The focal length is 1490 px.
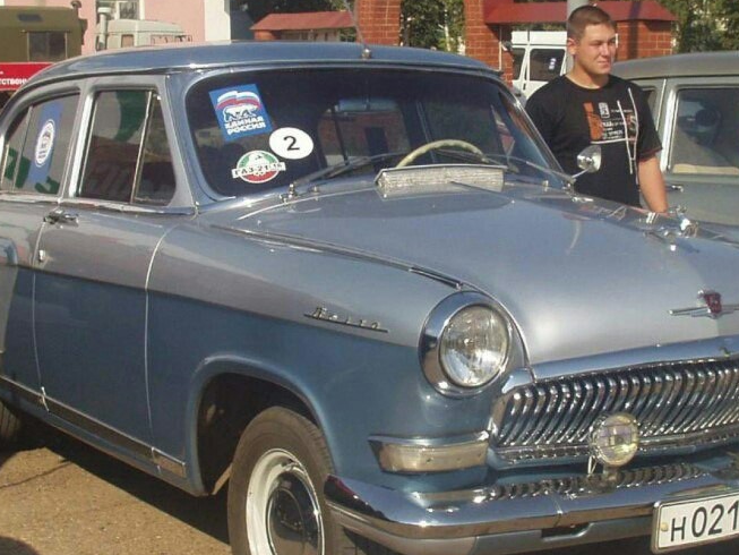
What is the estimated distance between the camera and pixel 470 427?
12.4 feet

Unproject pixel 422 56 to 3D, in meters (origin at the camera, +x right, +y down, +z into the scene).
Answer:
(0.20, -0.83, 5.60)

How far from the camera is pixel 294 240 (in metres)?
4.42

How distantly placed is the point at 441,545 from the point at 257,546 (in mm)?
916

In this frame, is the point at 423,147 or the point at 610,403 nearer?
the point at 610,403

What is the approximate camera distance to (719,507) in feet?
12.9

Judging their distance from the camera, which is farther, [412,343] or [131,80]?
[131,80]

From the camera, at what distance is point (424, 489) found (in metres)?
3.78

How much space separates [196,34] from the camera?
3845cm

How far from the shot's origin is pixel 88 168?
5628mm

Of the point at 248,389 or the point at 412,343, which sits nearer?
the point at 412,343

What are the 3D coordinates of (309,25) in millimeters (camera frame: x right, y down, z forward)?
(-1182, -4959, 29319)

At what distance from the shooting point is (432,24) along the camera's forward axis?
36.4m

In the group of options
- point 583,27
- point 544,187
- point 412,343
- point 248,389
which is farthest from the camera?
point 583,27

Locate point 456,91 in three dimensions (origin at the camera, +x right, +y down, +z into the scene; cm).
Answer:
(32, -69, 549)

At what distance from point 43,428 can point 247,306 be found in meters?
2.85

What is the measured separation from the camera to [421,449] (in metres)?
3.74

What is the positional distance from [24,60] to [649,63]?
21.1 metres

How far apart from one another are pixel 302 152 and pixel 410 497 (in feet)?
5.29

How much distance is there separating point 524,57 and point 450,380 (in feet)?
74.2

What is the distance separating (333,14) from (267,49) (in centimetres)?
2450

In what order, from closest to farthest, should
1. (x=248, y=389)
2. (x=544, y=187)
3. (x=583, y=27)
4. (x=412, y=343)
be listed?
(x=412, y=343)
(x=248, y=389)
(x=544, y=187)
(x=583, y=27)

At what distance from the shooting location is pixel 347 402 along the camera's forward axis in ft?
12.8
